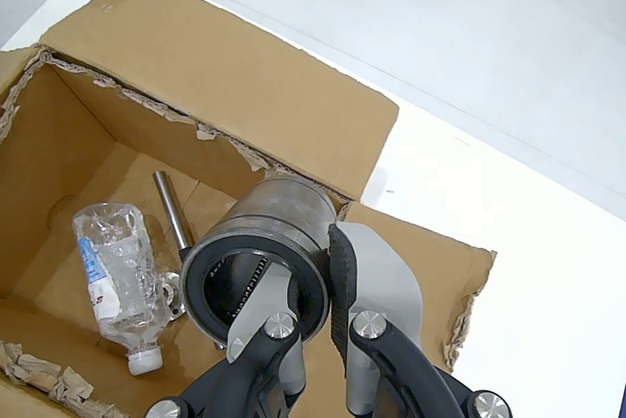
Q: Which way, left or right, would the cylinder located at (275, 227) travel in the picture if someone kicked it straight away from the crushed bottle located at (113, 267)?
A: right
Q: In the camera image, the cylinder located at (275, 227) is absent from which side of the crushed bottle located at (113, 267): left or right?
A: left
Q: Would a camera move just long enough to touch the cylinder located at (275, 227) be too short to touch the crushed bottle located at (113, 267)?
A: yes
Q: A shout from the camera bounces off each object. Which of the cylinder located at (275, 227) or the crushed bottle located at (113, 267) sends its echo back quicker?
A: the cylinder
